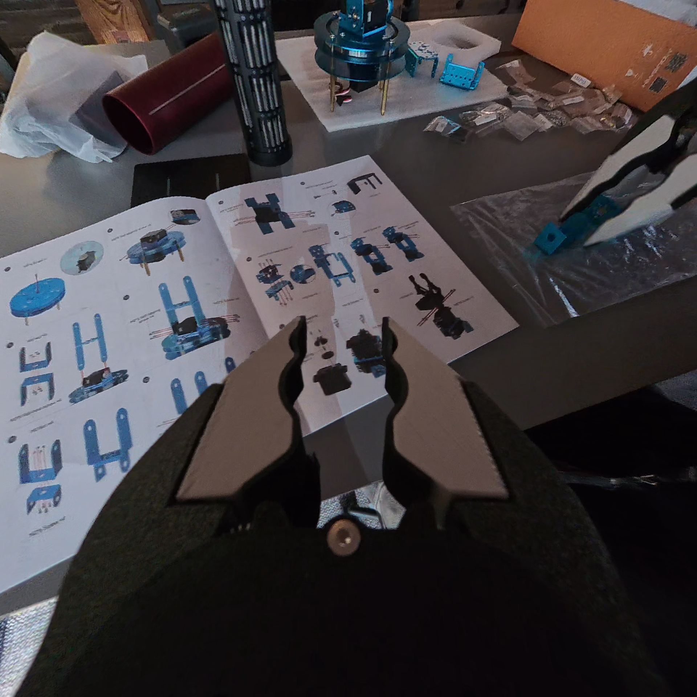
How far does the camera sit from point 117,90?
0.311 metres

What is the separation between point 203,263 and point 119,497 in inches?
10.13

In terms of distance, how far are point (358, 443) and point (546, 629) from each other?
182mm

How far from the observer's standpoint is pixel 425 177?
36.2 cm

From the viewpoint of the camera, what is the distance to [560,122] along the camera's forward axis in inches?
16.67

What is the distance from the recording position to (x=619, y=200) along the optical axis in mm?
347

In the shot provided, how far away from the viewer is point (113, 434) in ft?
0.696

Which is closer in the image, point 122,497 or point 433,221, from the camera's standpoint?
point 122,497

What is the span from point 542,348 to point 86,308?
15.94 inches

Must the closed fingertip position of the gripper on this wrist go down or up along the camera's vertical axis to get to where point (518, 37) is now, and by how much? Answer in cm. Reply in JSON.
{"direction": "up", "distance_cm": 54.3}

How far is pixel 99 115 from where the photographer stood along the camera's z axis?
333 mm

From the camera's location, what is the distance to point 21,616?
730 mm

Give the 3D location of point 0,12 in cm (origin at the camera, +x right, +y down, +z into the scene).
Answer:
(-267.8, -258.1, 224.9)

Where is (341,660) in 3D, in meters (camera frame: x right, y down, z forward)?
(-0.001, 0.042, 0.039)

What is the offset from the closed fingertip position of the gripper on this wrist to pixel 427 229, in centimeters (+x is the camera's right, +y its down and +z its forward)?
(8.7, -11.6, 16.9)

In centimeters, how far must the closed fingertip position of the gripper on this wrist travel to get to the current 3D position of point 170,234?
23.9

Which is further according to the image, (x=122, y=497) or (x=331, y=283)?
(x=331, y=283)

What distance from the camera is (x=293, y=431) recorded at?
0.251 ft

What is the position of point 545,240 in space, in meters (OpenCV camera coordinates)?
(0.206, -0.113, 0.306)

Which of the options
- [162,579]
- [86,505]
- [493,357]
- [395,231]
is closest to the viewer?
[162,579]

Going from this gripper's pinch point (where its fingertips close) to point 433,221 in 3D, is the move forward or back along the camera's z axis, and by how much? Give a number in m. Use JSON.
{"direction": "forward", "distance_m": 0.175}

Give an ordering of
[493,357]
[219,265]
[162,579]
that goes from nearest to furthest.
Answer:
1. [162,579]
2. [493,357]
3. [219,265]

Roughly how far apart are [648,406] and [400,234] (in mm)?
354

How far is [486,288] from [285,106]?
0.391 metres

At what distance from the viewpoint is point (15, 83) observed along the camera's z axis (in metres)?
0.359

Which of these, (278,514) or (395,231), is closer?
(278,514)
